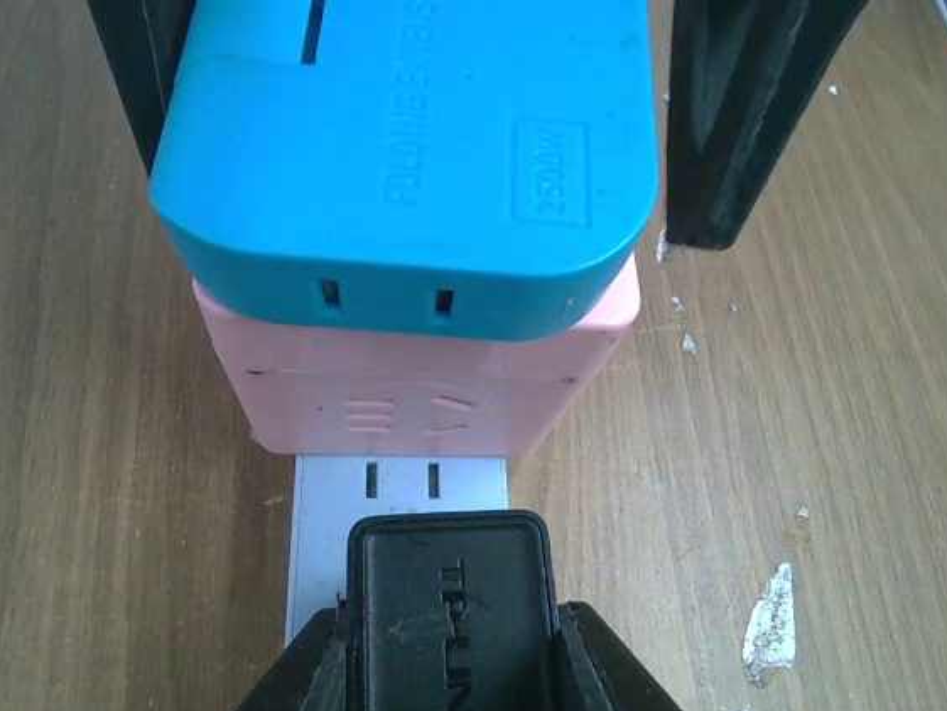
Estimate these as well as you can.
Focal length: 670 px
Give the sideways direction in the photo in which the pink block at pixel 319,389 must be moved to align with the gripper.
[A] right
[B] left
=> A
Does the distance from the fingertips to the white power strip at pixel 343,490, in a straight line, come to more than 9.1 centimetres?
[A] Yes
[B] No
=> B
